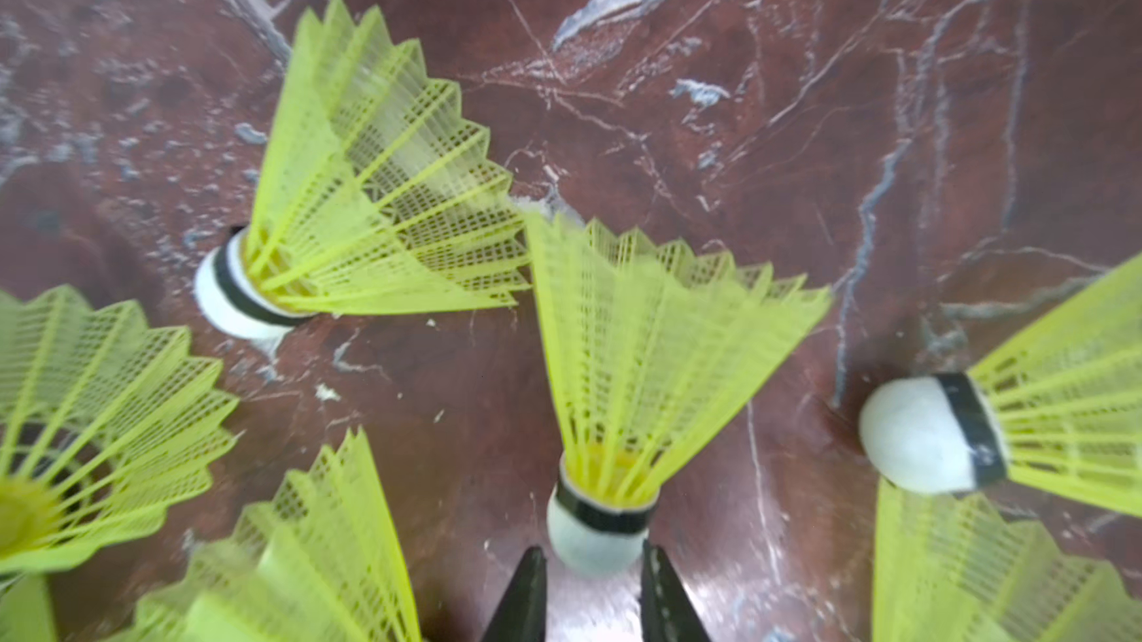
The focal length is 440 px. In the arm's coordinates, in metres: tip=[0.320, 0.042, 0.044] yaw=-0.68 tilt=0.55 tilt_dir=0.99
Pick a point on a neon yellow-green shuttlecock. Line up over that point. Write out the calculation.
Neon yellow-green shuttlecock: pixel (1093, 409)
Going straight down, the gripper lands at: (600, 518)
Offset right in the picture ≈ 0.102 m
Offset up in the picture ≈ 0.034 m
Picture right, in the arm's axes = (cos(yaw), sin(yaw)) = (cos(-0.68), sin(-0.68)) = (0.778, -0.629)
Picture up, in the arm's axes = (-sin(yaw), cos(yaw)) = (0.629, 0.778)
Move = offset right * picture right + offset up * picture up = 0.102 * (0.778, -0.629) + 0.034 * (0.629, 0.778) = (0.101, -0.038) m
New position = tip + move = (0.320, 0.042) + (0.101, -0.038) = (0.421, 0.004) m
Distance to move = sqrt(0.101^2 + (-0.038)^2) = 0.108 m
Lined up to begin with (within 0.02 m)? 0.108 >= 0.02, so no
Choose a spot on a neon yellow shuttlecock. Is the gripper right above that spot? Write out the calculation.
Neon yellow shuttlecock: pixel (99, 406)
Going straight down, the gripper lands at: (600, 518)
Offset right in the picture ≈ -0.142 m
Offset up in the picture ≈ 0.028 m
Picture right, in the arm's axes = (cos(yaw), sin(yaw)) = (cos(-0.68), sin(-0.68)) = (0.778, -0.629)
Picture up, in the arm's axes = (-sin(yaw), cos(yaw)) = (0.629, 0.778)
Move = offset right * picture right + offset up * picture up = -0.142 * (0.778, -0.629) + 0.028 * (0.629, 0.778) = (-0.093, 0.111) m
New position = tip + move = (0.320, 0.042) + (-0.093, 0.111) = (0.227, 0.153) m
Distance to move = sqrt((-0.093)^2 + 0.111^2) = 0.145 m
Lined up (within 0.02 m)? 0.145 >= 0.02, so no
